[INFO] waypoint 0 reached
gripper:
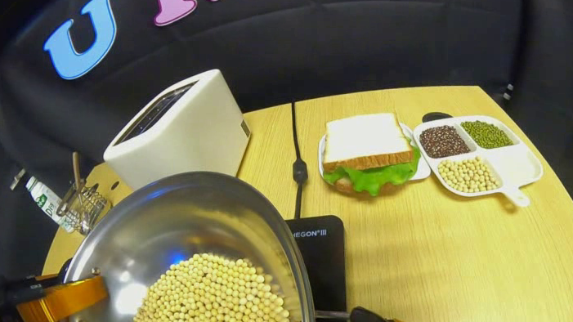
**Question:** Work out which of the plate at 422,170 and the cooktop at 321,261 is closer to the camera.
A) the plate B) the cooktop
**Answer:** B

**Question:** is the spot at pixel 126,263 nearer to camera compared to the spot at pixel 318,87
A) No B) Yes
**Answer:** B

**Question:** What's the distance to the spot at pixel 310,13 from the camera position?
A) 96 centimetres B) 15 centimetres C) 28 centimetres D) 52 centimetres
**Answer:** D

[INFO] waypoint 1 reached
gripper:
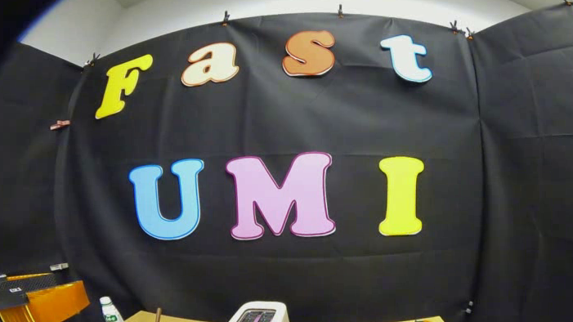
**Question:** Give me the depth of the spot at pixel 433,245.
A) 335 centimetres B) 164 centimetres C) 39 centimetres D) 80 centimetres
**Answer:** D

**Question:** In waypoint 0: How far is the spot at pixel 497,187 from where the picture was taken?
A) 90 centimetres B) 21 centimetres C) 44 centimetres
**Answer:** B

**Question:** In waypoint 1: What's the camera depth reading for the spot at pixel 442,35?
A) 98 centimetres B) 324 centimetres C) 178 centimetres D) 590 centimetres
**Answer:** A

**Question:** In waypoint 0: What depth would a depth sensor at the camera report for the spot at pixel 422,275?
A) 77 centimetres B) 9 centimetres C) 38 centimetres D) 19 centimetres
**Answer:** D

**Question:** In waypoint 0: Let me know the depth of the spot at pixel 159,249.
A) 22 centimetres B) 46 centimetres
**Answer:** A

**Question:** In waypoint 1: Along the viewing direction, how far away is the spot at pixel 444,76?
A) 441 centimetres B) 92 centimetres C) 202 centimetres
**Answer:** B

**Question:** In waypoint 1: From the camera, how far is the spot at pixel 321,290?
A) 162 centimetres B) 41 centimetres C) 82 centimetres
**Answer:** C

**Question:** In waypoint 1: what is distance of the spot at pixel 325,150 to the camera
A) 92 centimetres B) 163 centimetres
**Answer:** A

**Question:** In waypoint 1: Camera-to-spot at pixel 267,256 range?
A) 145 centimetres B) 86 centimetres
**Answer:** B

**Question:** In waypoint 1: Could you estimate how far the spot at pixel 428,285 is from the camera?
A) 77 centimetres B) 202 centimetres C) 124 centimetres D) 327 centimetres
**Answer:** A

